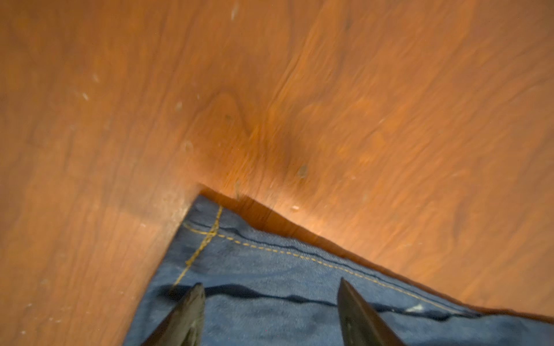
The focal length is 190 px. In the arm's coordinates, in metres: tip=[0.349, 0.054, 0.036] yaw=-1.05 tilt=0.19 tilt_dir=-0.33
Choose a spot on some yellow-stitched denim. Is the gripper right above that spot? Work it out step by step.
Yellow-stitched denim: at (255, 270)
Spot straight below the gripper: (265, 254)
Offset right in the image ≈ -0.006 m
Offset up in the image ≈ -0.011 m
Image right, in the arm's axes = (cos(yaw), sin(yaw)) = (cos(-1.05), sin(-1.05)) = (0.498, -0.867)
Image up, in the arm's axes = (-sin(yaw), cos(yaw)) = (0.867, 0.498)
Move = offset right × image right + offset up × image up = -0.006 × (0.498, -0.867) + (-0.011) × (0.867, 0.498) = (-0.013, 0.000) m
New position = tip + move = (0.349, 0.054) + (-0.013, 0.000) = (0.336, 0.054) m
Length of the move = √((-0.013)² + 0.000²) = 0.013 m
Lined up (within 0.02 m)? 0.013 < 0.02, so yes
